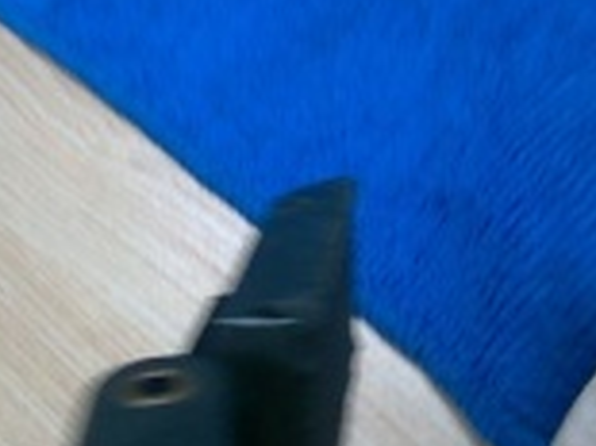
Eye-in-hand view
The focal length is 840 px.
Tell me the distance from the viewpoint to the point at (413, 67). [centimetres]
16.1
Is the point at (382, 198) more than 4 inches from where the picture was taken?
yes
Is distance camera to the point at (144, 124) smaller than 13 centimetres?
no
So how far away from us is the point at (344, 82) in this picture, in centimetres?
16.3
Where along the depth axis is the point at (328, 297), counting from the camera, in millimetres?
80
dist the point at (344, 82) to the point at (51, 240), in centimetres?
6.3
